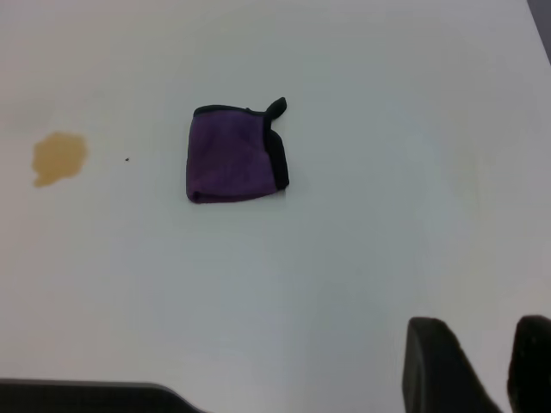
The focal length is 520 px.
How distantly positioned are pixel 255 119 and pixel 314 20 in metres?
0.208

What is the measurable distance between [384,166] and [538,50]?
0.977ft

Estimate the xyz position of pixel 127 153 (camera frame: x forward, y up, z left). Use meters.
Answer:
(0.598, 0.066, 0.163)

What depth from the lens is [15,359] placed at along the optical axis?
472 millimetres

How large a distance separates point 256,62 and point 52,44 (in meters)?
0.268

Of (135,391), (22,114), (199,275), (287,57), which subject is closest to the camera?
(135,391)

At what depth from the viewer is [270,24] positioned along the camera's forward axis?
2.364 ft

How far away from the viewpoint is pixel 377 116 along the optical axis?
2.075 feet

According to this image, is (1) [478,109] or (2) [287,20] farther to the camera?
(2) [287,20]

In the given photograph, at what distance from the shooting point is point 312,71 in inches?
26.47

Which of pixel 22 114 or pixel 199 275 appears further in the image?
pixel 22 114

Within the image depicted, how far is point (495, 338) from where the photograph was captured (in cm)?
48.6

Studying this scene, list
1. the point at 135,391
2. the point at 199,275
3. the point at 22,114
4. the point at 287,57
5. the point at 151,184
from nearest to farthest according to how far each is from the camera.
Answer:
the point at 135,391 < the point at 199,275 < the point at 151,184 < the point at 22,114 < the point at 287,57

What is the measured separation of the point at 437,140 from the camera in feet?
2.009

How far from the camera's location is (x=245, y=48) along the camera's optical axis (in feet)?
2.277

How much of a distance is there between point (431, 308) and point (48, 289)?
0.367 metres

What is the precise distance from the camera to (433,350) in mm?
104

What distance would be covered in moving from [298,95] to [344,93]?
58 mm

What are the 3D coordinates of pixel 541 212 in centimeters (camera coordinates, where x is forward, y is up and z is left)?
(56.1, -0.2, -28.8)

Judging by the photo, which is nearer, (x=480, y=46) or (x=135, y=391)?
(x=135, y=391)

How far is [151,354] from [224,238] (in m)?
0.134

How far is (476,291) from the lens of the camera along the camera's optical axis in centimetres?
51.1

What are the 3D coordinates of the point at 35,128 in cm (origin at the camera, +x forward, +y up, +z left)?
(61.5, 9.6, 27.4)
